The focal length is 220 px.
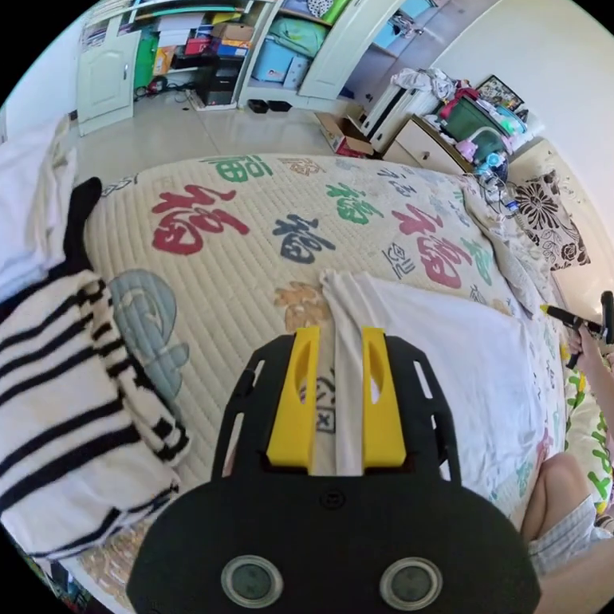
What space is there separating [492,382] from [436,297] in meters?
0.204

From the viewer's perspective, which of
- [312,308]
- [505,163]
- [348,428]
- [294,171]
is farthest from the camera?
[505,163]

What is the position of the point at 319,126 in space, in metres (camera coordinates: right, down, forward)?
(0.049, -1.453, 1.469)

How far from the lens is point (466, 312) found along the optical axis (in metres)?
0.356

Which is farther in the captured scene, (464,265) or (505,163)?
(505,163)

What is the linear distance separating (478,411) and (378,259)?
0.306 m

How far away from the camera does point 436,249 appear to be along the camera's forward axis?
417 millimetres

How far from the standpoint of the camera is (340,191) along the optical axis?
0.375m

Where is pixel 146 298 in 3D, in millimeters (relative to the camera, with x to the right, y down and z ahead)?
(-164, -11, 197)

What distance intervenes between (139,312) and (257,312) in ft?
0.404

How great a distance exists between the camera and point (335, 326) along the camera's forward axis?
0.243m

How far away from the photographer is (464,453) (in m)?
0.233

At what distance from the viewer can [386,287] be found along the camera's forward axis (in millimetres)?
301

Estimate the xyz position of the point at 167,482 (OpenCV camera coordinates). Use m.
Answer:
(-0.111, 0.128, 0.118)

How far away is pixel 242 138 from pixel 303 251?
4.341 feet

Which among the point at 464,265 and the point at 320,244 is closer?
the point at 320,244

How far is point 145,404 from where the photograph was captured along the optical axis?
131 millimetres

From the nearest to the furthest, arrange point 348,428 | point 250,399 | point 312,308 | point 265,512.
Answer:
1. point 265,512
2. point 250,399
3. point 348,428
4. point 312,308

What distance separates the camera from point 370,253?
12.68 inches

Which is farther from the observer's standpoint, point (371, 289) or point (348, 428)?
point (371, 289)

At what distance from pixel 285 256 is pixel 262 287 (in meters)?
0.054

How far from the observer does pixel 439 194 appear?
0.585 meters

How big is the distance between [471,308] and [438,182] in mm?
543
